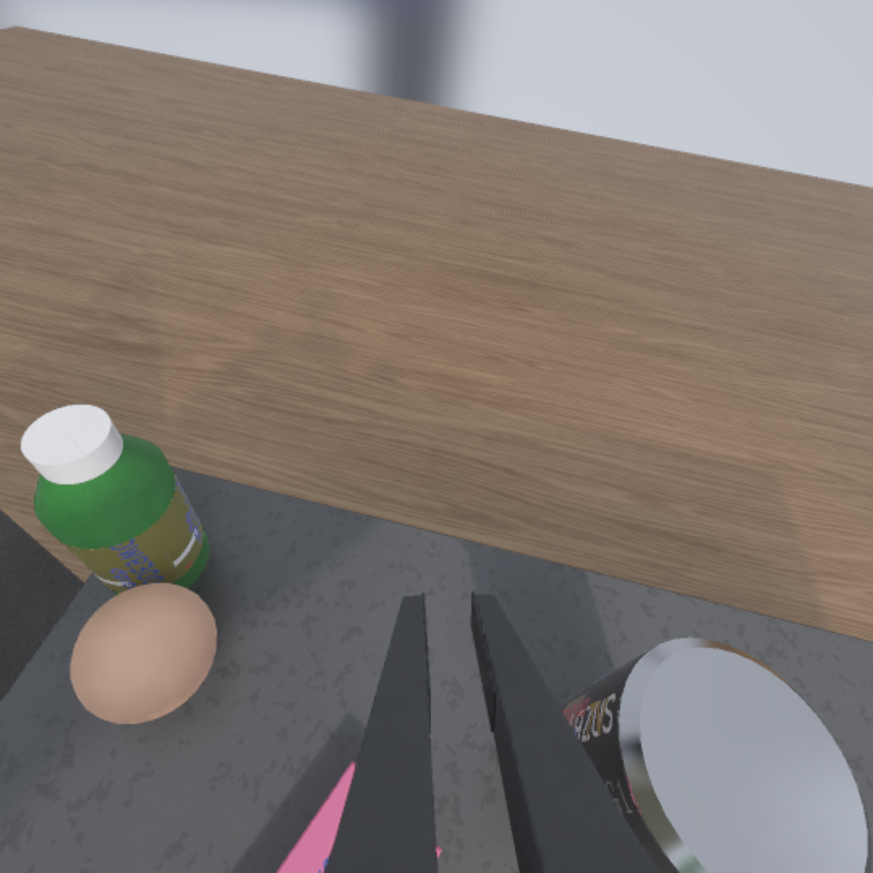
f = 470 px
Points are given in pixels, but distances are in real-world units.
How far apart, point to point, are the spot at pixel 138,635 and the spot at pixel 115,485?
approximately 62 mm
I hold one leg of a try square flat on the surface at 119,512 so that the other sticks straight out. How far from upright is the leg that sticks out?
approximately 59 deg
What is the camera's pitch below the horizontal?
approximately 51 deg
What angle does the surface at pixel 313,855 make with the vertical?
approximately 90 deg
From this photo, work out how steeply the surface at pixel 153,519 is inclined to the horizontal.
approximately 89 deg
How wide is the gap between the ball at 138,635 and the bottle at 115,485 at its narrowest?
approximately 5 mm
